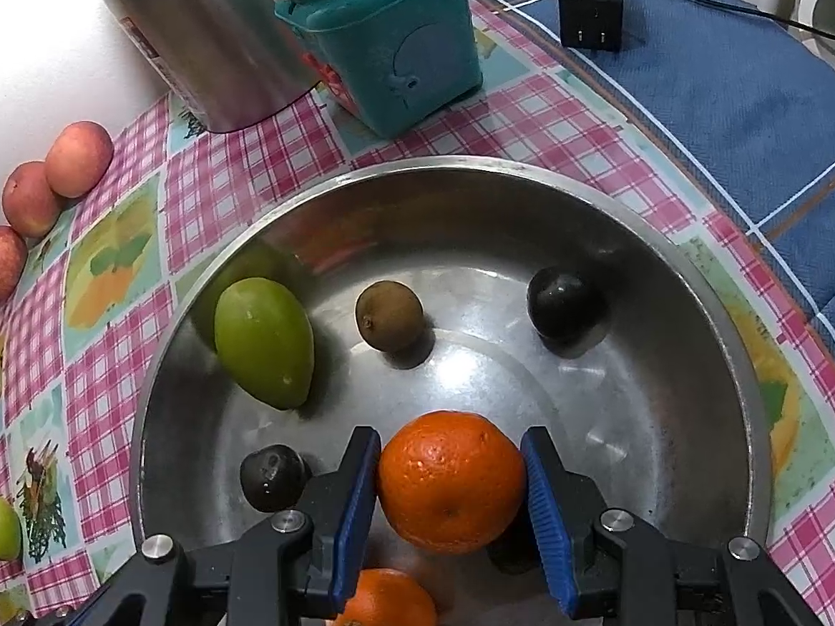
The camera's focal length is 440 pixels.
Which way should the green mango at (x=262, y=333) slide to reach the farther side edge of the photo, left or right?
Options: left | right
right
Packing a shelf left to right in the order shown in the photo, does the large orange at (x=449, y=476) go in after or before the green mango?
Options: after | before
after
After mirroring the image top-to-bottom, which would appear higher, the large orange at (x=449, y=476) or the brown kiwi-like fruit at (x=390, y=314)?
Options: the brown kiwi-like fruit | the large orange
the large orange
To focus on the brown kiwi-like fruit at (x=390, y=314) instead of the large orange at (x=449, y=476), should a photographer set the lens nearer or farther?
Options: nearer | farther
farther
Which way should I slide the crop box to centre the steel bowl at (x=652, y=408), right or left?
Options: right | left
right
